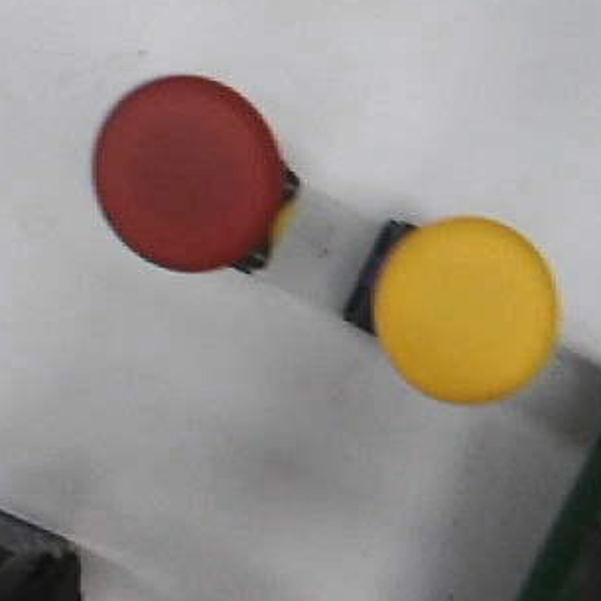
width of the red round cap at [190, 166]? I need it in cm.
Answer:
about 3.8 centimeters
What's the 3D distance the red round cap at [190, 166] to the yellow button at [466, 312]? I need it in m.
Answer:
about 0.064 meters
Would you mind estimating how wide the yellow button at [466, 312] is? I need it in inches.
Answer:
about 1.5 inches
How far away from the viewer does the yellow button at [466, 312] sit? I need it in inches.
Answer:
about 7.9 inches
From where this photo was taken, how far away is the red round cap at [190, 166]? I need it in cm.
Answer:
about 19.5 centimeters
